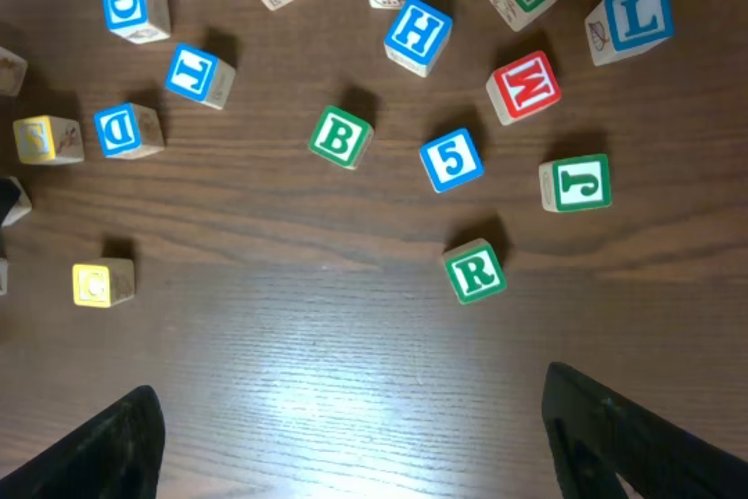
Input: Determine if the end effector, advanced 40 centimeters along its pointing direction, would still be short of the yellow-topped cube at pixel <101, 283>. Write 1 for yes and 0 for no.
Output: 0
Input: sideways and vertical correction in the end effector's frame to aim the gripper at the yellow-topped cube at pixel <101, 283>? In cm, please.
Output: Left by 17.1 centimeters, then down by 8.6 centimeters
